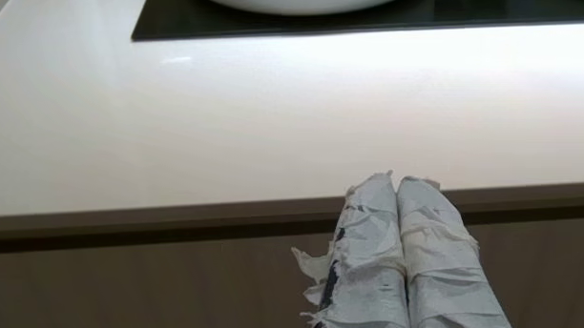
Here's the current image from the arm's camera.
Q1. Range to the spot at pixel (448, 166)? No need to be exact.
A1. 0.50 m or so.

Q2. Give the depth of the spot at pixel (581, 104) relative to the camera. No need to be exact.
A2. Its depth is about 0.57 m.

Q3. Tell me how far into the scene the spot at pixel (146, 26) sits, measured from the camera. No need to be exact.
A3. The depth is 0.75 m.

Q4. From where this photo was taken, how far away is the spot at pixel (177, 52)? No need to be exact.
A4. It's roughly 0.69 m from the lens.

